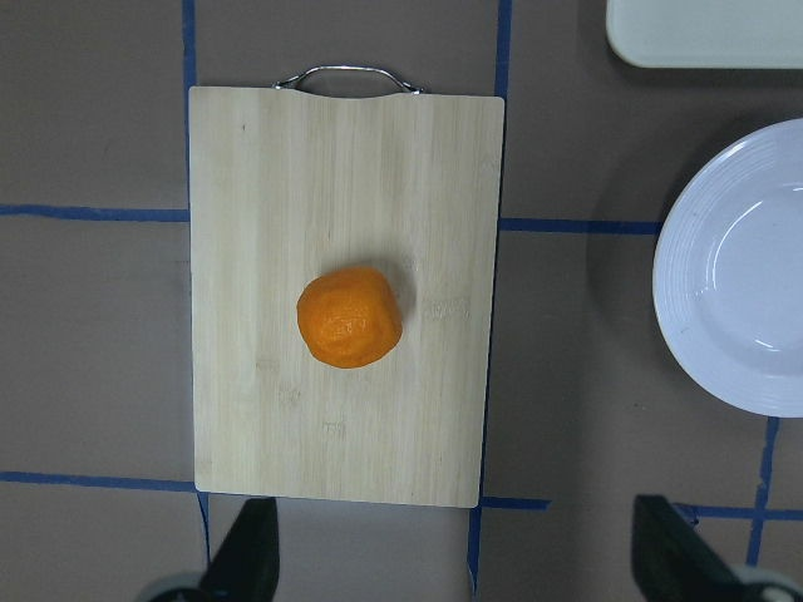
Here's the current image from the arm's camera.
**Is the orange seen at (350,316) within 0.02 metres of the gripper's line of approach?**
no

